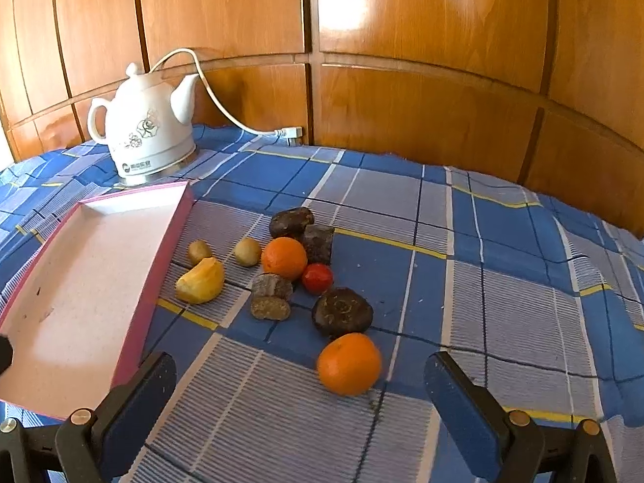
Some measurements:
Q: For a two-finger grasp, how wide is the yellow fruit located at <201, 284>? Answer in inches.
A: 1.2 in
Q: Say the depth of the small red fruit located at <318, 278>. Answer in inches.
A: 10.0 in
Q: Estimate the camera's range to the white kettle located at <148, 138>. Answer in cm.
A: 39.7 cm
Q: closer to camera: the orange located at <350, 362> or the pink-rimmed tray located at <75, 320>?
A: The orange
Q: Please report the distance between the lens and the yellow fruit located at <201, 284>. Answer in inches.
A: 9.5 in
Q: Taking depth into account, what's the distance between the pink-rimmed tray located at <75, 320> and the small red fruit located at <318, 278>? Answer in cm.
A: 24.1 cm
